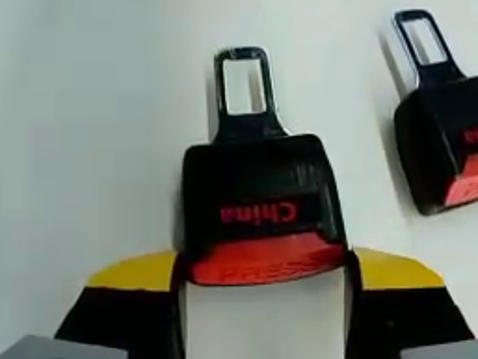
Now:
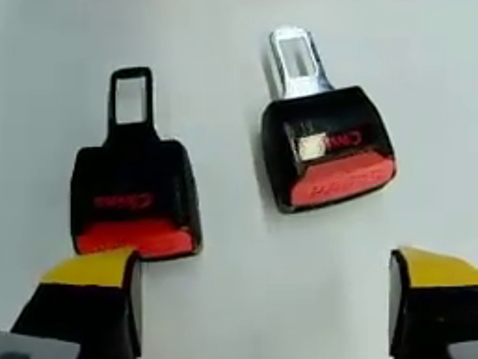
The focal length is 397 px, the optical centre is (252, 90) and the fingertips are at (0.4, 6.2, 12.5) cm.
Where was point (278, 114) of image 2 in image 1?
[420, 104]
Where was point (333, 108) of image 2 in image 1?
[476, 97]
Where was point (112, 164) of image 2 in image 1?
[234, 166]
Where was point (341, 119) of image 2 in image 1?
out of view
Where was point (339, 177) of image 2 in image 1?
out of view
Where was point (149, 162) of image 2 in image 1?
[283, 163]
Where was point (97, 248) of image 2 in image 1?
[224, 272]
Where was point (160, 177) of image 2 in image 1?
[300, 181]
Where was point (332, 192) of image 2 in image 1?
out of view
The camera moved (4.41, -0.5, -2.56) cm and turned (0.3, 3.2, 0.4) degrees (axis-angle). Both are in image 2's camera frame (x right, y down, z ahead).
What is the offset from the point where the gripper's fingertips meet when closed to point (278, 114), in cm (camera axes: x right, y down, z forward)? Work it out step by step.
Same point in image 1: (420, 104)
Lens distortion: too large to triangulate
Estimated depth ≈ 16.3 cm
Right of the camera = (x − centre x) × depth ÷ focal length = (278 − 252) × 16.3 ÷ 397 = 1.1 cm
Down from the camera = (y − centre y) × depth ÷ focal length = (114 − 90) × 16.3 ÷ 397 = 1.0 cm
Offset = (right, down, depth) − fingertips = (1.1, 1.0, 16.3) − (0.4, 6.2, 12.5) = (0.7, -5.2, 3.8) cm
If I closed now, would that point be between the fingertips? no
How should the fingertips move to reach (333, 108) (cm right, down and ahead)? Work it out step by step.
Same point in image 1: (476, 97)
Lens distortion: too large to triangulate
Estimated depth ≈ 16.2 cm
Right of the camera = (x − centre x) × depth ÷ focal length = (333 − 252) × 16.2 ÷ 397 = 3.3 cm
Down from the camera = (y − centre y) × depth ÷ focal length = (108 − 90) × 16.2 ÷ 397 = 0.7 cm
Offset = (right, down, depth) − fingertips = (3.3, 0.7, 16.2) − (0.4, 6.2, 12.5) = (2.9, -5.5, 3.7) cm
If I closed now, would that point be between the fingertips? no
